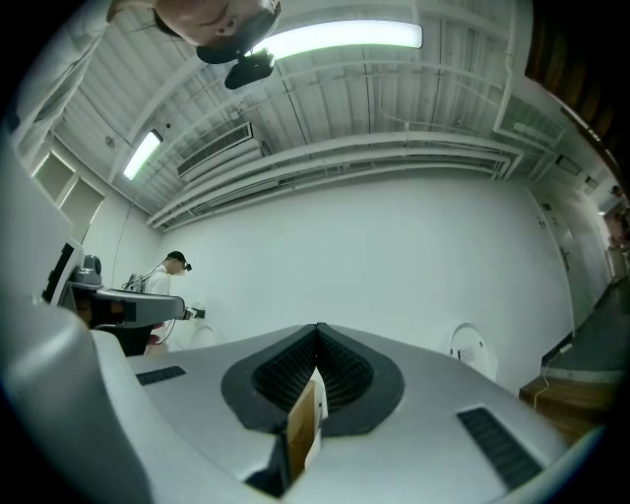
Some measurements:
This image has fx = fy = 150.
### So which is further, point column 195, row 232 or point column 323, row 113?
Point column 195, row 232

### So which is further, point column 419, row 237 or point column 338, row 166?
Point column 338, row 166

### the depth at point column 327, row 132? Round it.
Approximately 136 centimetres

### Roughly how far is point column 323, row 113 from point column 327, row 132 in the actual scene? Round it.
Approximately 21 centimetres

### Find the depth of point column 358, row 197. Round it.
Approximately 146 centimetres

